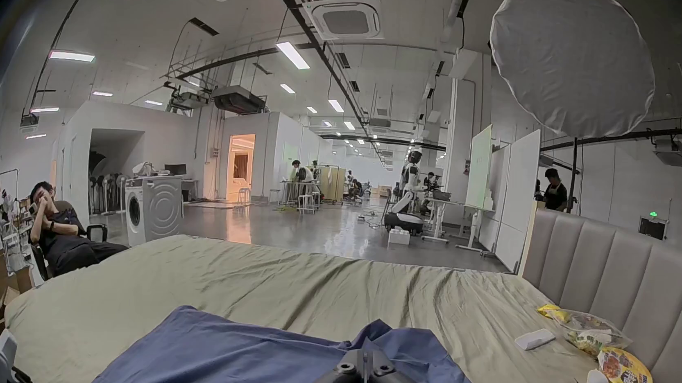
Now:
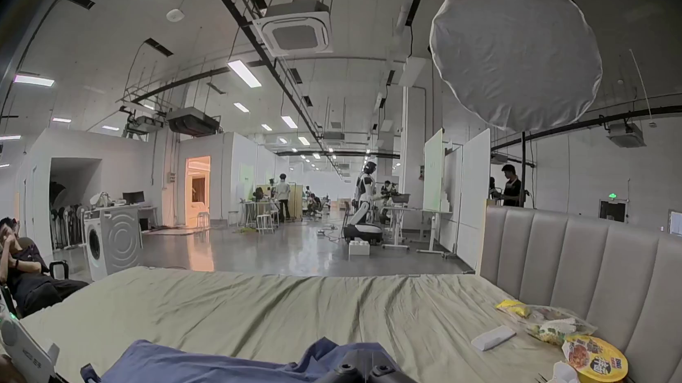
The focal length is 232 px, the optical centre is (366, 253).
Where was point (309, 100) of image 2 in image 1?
[356, 85]
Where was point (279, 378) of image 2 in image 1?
[333, 355]
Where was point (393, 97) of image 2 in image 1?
[442, 88]
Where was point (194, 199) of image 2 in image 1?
[236, 175]
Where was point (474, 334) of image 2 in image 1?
[517, 333]
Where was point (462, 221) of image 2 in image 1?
[504, 220]
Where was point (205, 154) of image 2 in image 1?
[249, 132]
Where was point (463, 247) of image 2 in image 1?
[502, 247]
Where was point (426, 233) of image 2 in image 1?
[466, 229]
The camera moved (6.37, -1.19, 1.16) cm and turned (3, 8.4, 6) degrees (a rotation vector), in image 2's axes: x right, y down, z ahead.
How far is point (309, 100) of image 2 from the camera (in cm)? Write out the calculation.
Match in image 1: (356, 85)
Lens distortion: too large to triangulate
Estimated depth ≈ 637.5 cm
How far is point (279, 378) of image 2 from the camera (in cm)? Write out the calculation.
Match in image 1: (333, 355)
Lens distortion: too large to triangulate
Estimated depth ≈ 38.8 cm
